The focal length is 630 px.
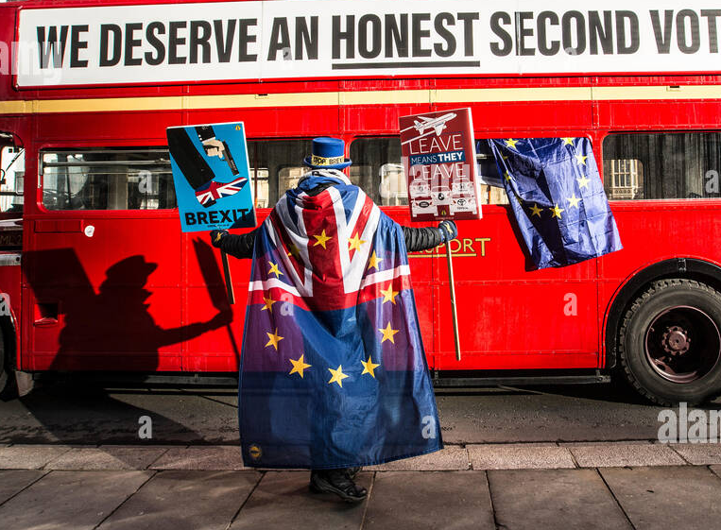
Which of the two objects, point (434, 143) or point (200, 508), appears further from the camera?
point (434, 143)

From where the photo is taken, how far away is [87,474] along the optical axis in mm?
4476

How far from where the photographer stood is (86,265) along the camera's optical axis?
5.87 m

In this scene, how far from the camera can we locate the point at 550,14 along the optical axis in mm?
5082

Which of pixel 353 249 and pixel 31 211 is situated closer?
pixel 353 249

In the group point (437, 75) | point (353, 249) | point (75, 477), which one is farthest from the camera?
point (437, 75)

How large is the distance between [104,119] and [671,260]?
5041mm

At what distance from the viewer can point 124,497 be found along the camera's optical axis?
4.05 metres

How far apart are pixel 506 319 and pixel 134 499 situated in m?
3.03

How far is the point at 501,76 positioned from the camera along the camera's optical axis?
5.16 metres

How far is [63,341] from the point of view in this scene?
5.98m

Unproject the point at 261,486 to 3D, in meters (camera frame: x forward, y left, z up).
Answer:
(4.14, 0.60, -1.37)

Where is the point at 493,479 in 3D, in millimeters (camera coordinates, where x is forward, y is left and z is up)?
(4010, -849, -1347)

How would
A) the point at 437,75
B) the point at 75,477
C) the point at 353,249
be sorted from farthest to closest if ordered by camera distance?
the point at 437,75
the point at 75,477
the point at 353,249

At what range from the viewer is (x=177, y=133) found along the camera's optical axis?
15.8ft

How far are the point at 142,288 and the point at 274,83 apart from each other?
2121mm

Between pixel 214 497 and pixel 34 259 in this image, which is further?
pixel 34 259

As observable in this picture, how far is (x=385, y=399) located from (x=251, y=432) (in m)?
0.80

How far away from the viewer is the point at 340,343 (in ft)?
12.3

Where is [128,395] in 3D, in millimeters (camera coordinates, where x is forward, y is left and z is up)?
(6566, 2235, -1257)

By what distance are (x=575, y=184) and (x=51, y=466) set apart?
14.4 feet

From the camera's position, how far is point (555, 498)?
145 inches

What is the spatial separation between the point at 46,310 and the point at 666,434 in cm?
535
